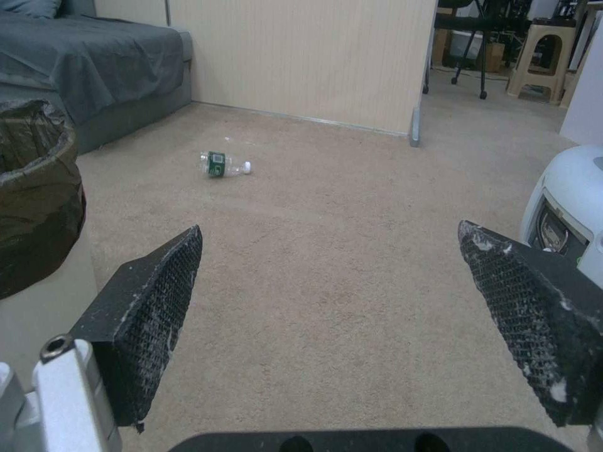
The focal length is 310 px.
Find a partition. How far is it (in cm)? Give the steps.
Pixel: (301, 56)
Edges: (191, 66), (424, 66)
Size in the image = 424 - 191 = 233 px
True size ≈ 111.8 cm
Distance = focal length · true size / size in the image = 310 · 111.8 / 233 = 148.7 cm
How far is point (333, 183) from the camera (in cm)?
96.1
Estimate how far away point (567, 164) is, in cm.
51.2
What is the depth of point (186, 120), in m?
1.34
